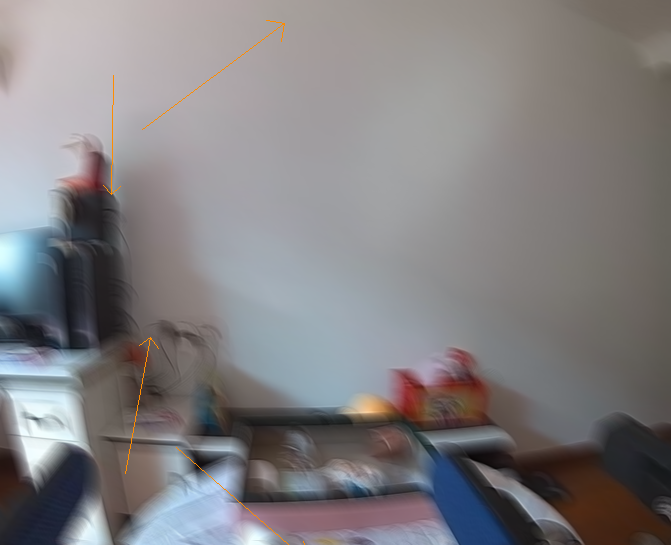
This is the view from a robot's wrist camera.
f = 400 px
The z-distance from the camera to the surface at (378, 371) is 162.8cm.
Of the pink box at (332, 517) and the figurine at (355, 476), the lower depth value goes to the pink box.
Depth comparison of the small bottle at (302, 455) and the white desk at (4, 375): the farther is the white desk.
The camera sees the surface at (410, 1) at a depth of 165.9cm.
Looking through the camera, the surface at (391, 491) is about 41.7cm away.
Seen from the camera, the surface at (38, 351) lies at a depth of 112.3cm.
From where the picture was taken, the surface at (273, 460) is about 57.1cm away.
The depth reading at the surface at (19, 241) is 127.2cm.
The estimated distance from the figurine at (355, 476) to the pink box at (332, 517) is 8.0cm.
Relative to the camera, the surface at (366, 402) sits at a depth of 137.6cm.
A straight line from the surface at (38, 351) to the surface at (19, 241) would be 50.7cm long.
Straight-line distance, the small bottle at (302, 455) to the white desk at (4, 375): 104.1cm.
